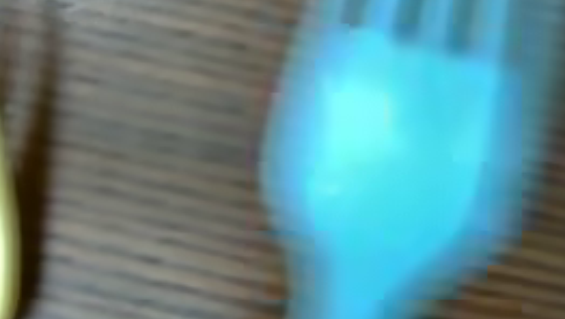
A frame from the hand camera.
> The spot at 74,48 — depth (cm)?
9.6 centimetres.
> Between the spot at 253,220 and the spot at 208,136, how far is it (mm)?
About 13 millimetres.
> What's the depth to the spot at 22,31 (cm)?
9.7 centimetres or so.
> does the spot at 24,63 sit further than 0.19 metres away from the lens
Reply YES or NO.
NO
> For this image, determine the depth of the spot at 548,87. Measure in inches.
I'd estimate 3.4 inches.
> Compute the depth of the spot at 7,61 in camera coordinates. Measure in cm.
The depth is 9.8 centimetres.
